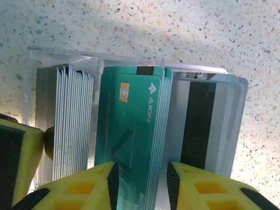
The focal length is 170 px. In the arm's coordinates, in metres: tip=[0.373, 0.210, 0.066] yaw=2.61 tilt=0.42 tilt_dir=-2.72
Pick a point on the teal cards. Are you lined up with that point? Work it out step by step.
Teal cards: at (131, 122)
Where the gripper would land: (143, 170)
Gap right in the picture ≈ -0.005 m
Gap up in the picture ≈ 0.026 m
Picture right, in the arm's axes = (cos(yaw), sin(yaw)) = (cos(2.61), sin(2.61)) = (-0.862, 0.507)
Picture up, in the arm's axes = (-sin(yaw), cos(yaw)) = (-0.507, -0.862)
Move = gap right × picture right + gap up × picture up = -0.005 × (-0.862, 0.507) + 0.026 × (-0.507, -0.862) = (-0.009, -0.025) m
Goal = tip + move = (0.373, 0.210) + (-0.009, -0.025) = (0.364, 0.185) m
Distance to move = √((-0.009)² + (-0.025)²) = 0.027 m
Lined up (within 0.02 m)? 0.027 ≥ 0.02, so no
